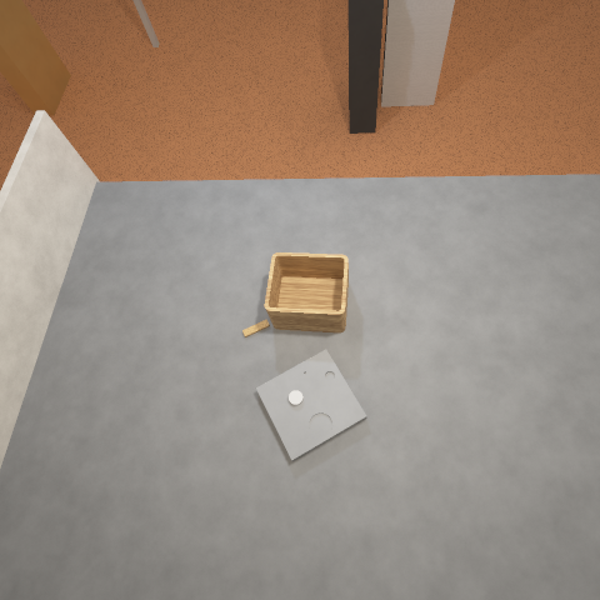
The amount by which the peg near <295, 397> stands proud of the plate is 9 millimeters.
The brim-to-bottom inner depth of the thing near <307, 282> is 90 millimeters.
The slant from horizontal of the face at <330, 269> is 90°.
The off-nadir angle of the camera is 26°.
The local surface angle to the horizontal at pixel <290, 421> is 0°.
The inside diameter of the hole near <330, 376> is 19 millimeters.
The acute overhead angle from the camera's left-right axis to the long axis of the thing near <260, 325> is 25°.
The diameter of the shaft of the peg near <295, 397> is 27 millimeters.
